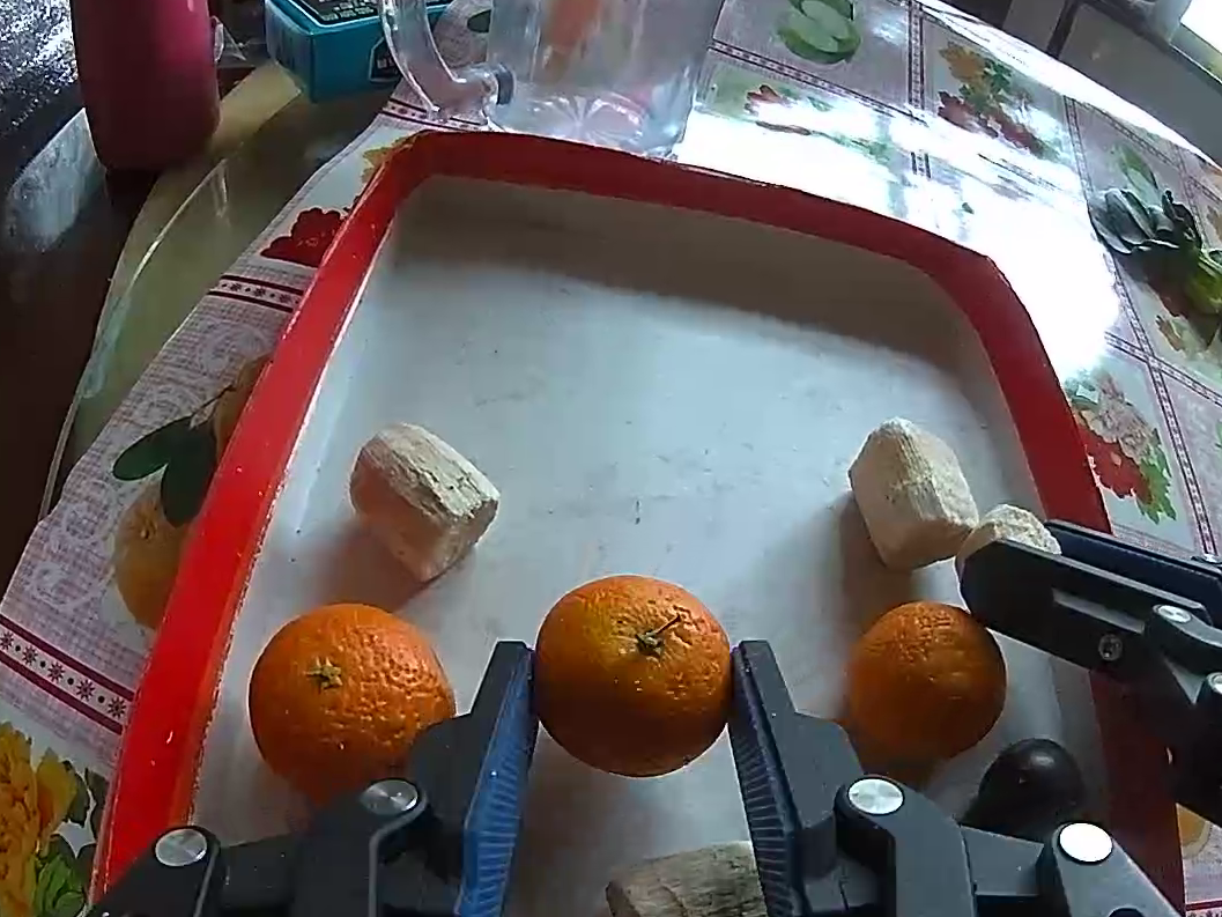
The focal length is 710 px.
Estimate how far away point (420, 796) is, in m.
0.078
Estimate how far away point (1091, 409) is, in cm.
23.6
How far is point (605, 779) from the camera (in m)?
0.130
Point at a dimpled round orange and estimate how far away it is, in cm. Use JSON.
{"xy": [634, 674], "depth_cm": 10.7}
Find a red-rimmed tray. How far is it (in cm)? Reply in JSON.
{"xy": [253, 487], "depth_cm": 12.9}
